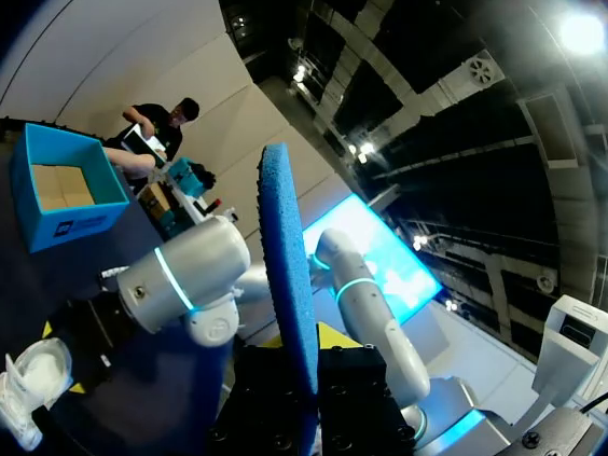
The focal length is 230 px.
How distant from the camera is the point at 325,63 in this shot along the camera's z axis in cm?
434.7

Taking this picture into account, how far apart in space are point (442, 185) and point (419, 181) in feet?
2.259

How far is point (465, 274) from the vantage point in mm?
5146

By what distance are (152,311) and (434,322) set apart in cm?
264.5

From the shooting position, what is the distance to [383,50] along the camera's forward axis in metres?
2.876

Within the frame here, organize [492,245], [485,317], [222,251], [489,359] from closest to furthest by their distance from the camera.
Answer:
[222,251], [489,359], [492,245], [485,317]

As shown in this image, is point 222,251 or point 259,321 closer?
point 222,251

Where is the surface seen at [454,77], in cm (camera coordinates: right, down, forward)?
(210.9, -219.9, 219.0)

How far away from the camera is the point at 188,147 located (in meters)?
2.218

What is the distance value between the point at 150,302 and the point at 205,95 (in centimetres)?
262.9

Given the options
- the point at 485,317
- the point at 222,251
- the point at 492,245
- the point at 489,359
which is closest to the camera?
the point at 222,251

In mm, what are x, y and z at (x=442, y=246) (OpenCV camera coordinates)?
(3787, 477, 5418)

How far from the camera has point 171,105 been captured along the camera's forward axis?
75.41 inches

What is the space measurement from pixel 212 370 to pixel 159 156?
131.4cm

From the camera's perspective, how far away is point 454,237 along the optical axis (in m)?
4.899

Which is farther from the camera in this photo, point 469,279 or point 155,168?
point 469,279

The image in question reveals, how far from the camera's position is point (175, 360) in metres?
0.508

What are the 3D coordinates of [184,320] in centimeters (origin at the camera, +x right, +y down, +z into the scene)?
(-16.2, 12.3, 26.0)

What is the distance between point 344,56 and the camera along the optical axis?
146.57 inches

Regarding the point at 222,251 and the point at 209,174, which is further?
the point at 209,174

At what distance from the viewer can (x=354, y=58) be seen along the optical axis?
3.584m

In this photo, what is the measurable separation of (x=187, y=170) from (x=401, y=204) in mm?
5792

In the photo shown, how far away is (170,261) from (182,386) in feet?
1.570
